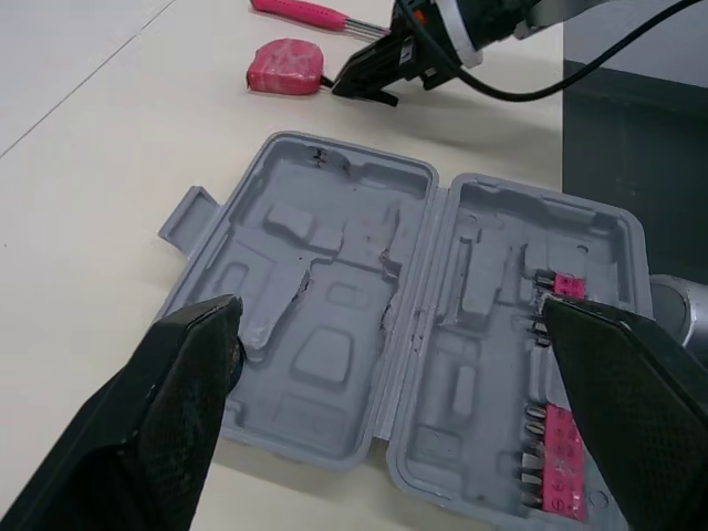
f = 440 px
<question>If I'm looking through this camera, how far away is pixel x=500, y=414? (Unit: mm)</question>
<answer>Looks like 212 mm.</answer>
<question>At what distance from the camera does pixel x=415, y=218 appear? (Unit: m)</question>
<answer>The camera is 0.27 m from pixel x=415, y=218.</answer>
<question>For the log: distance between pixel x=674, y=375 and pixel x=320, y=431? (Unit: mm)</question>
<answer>I get 168 mm.</answer>
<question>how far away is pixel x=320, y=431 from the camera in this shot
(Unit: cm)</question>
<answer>21 cm from the camera.</answer>
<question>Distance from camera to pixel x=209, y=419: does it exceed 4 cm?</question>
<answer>yes</answer>
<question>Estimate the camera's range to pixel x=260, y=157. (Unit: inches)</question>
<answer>Depth: 11 in.</answer>
